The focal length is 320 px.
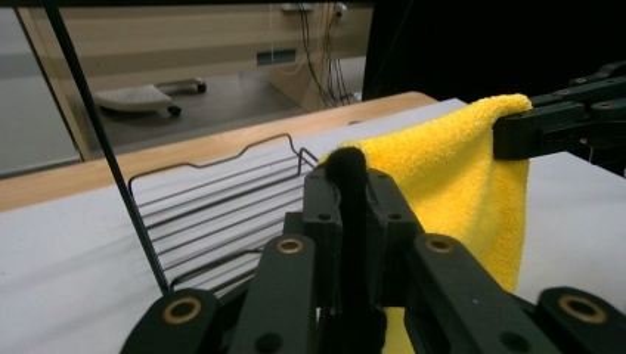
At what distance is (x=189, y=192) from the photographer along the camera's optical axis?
38.4cm

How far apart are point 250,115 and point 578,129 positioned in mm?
1786

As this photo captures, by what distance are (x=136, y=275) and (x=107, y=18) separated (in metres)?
1.199

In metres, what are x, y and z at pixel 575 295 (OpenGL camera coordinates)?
(0.045, -0.021, -0.055)

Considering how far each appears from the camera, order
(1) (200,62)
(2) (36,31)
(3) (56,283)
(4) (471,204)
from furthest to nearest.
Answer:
(1) (200,62), (2) (36,31), (3) (56,283), (4) (471,204)

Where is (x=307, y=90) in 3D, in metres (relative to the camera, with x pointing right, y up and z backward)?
(-0.033, 0.511, -1.890)

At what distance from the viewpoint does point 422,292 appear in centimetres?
6.7

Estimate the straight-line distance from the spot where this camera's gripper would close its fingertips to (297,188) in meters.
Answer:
0.296

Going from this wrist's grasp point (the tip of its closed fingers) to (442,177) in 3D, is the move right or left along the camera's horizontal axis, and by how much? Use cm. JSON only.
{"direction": "right", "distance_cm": 4.8}

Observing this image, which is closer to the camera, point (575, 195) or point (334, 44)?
point (575, 195)

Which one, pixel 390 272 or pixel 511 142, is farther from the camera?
pixel 511 142

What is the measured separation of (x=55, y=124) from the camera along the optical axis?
1.171 meters

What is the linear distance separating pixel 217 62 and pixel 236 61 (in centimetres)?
9.1

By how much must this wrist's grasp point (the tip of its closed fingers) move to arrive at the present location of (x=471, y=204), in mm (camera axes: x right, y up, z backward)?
(65, -5, -37)

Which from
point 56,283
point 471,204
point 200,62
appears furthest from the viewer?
point 200,62

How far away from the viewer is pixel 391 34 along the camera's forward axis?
4.798 ft

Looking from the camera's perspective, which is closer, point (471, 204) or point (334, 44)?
point (471, 204)

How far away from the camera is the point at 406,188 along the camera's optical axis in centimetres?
13.4

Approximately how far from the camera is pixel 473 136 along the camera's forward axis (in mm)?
151

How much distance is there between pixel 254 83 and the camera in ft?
7.245

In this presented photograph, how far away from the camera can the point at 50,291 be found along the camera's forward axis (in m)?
0.269

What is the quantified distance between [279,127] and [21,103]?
1.078 m

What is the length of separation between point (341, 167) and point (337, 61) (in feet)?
6.059

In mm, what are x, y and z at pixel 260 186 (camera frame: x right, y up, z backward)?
(-66, -12, -403)

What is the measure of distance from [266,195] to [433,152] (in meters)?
0.280

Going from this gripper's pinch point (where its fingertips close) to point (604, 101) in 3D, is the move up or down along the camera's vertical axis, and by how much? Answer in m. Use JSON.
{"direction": "up", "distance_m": 0.048}

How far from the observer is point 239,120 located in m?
1.791
